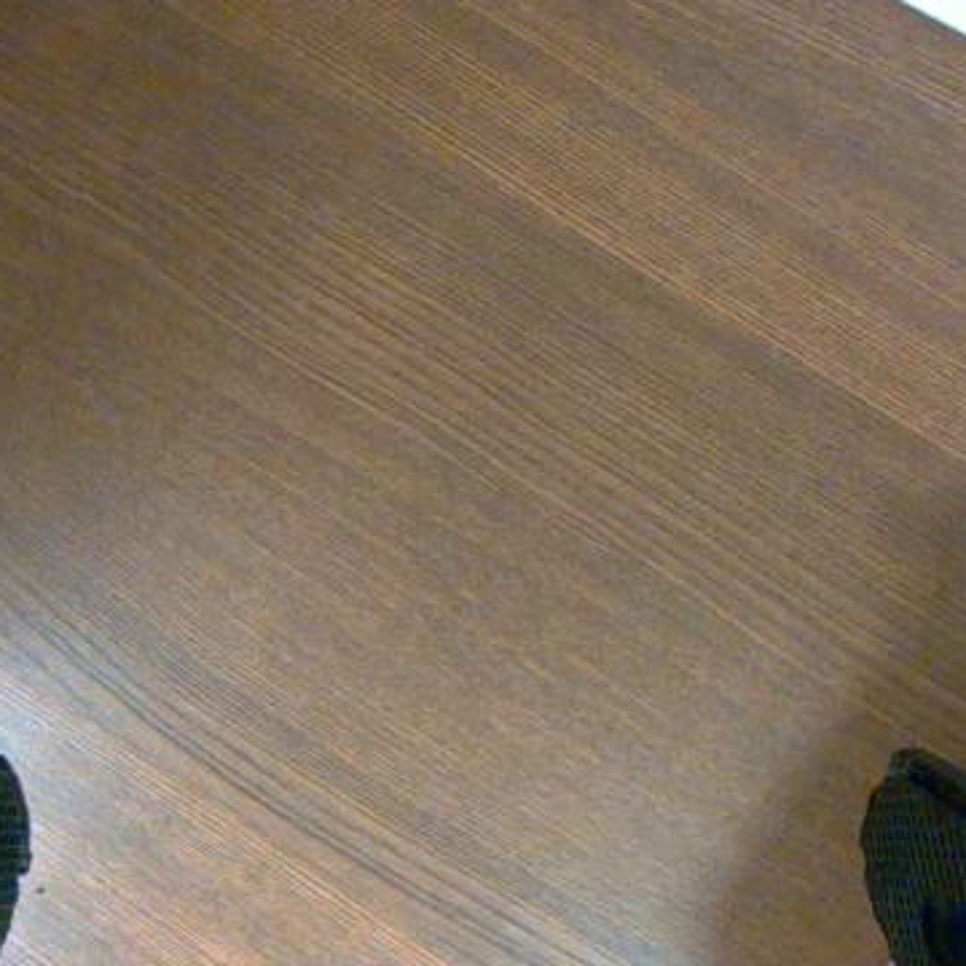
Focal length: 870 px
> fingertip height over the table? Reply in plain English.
The drop is 26.2 centimetres.
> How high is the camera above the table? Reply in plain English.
It's 35.8 centimetres up.
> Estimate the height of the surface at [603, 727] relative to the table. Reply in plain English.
It's 0.0 centimetres up.
